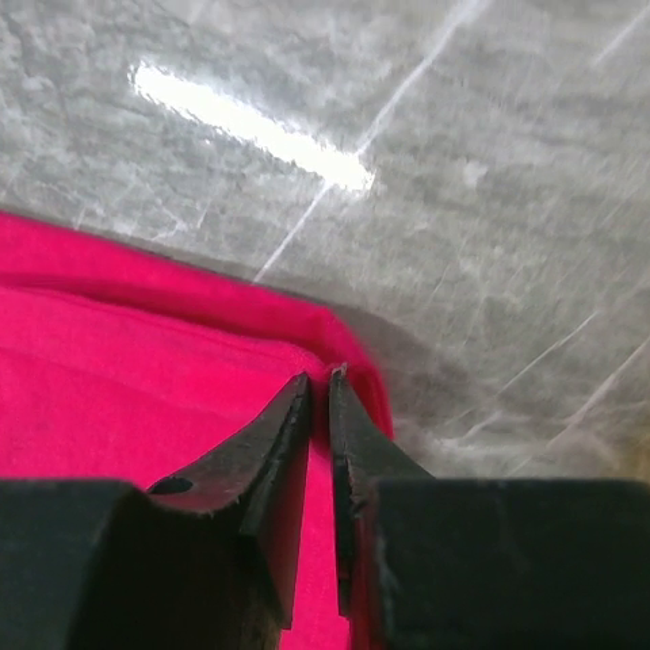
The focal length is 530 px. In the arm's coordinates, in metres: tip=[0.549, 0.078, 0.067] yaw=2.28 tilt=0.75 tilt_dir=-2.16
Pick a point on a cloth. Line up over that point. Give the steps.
Cloth: pixel (61, 352)
Where the gripper would land: (352, 357)
Gap right in the picture ~ -0.126 m
Gap up in the picture ~ -0.005 m
Picture right, in the arm's axes = (cos(yaw), sin(yaw)) = (cos(2.28), sin(2.28)) = (-0.651, 0.759)
Picture up, in the arm's axes = (-sin(yaw), cos(yaw)) = (-0.759, -0.651)
Move = gap right * picture right + gap up * picture up = -0.126 * (-0.651, 0.759) + (-0.005) * (-0.759, -0.651) = (0.086, -0.092) m
New position = tip + move = (0.549, 0.078) + (0.086, -0.092) = (0.635, -0.014) m
Length of the move = sqrt(0.086**2 + (-0.092)**2) = 0.126 m
Lined up already (within 0.02 m)? 0.126 >= 0.02, so no
